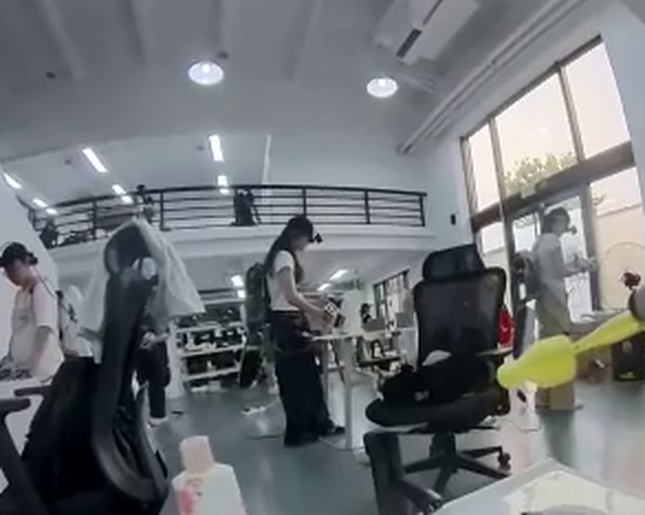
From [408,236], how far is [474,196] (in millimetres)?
1508

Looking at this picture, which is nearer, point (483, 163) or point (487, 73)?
point (487, 73)

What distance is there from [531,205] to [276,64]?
187.45 inches

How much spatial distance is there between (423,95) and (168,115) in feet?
14.586

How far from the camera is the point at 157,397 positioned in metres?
3.788

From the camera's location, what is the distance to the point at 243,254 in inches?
232.38

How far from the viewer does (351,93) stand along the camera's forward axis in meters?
6.146

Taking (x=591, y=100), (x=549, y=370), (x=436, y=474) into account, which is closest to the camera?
(x=549, y=370)

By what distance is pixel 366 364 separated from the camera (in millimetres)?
1397

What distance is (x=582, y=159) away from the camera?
11.577ft

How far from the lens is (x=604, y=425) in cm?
138.6

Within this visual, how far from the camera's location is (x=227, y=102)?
5900 millimetres

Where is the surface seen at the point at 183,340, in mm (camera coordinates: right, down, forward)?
(-2458, 1322, 5764)

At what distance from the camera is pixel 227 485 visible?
29.2 cm

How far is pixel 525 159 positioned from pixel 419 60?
8.089 feet

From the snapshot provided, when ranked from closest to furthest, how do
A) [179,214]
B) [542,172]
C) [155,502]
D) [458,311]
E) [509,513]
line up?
[509,513], [155,502], [458,311], [542,172], [179,214]

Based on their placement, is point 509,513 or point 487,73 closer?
point 509,513

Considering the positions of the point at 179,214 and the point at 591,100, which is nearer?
the point at 591,100

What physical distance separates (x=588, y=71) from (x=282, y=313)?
4807mm

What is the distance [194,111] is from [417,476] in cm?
635.8

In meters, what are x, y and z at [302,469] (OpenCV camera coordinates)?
(-0.189, 1.250, 1.761)

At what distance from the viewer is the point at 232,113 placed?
5.980 metres

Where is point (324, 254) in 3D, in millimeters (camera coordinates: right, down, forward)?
(38, -65, 6460)
